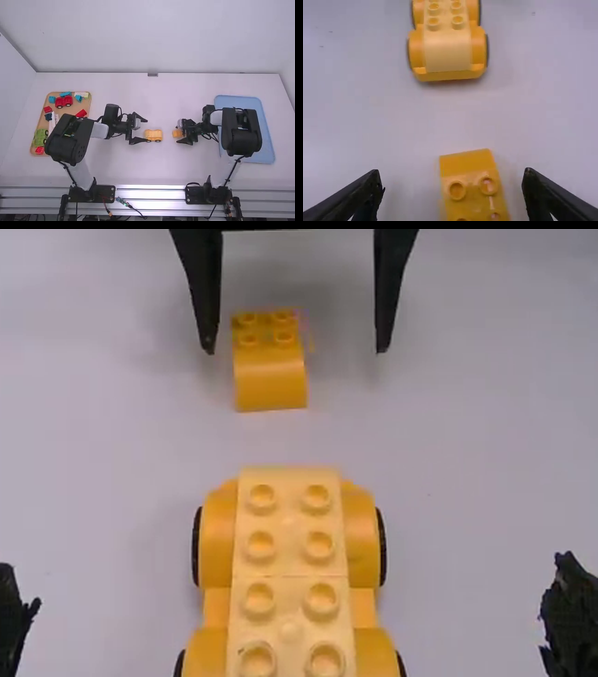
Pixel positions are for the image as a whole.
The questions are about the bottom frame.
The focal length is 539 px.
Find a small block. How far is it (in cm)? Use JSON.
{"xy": [270, 383], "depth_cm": 23.9}
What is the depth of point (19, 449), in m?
0.230
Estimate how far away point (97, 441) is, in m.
0.234
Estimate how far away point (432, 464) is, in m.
0.224
